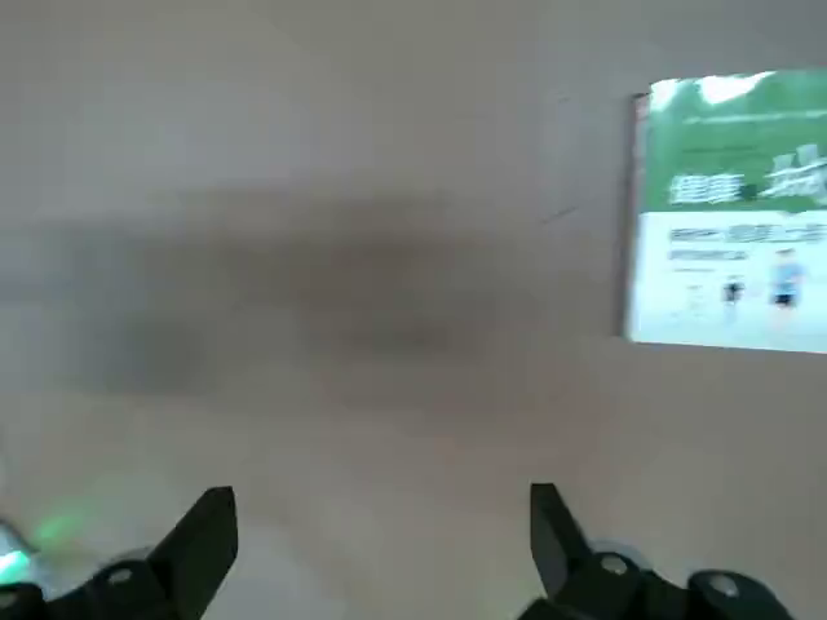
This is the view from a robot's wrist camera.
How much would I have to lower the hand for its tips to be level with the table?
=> Roughly 16.5 in
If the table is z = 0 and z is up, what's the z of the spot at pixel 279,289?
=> Roughly 0.0 in
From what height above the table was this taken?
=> Roughly 21.6 in
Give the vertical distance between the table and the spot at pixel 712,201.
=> Roughly 1.7 in
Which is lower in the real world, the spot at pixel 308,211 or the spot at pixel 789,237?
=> The spot at pixel 308,211
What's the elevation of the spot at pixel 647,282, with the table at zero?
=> Roughly 1.6 in
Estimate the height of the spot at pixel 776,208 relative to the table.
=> Roughly 1.7 in
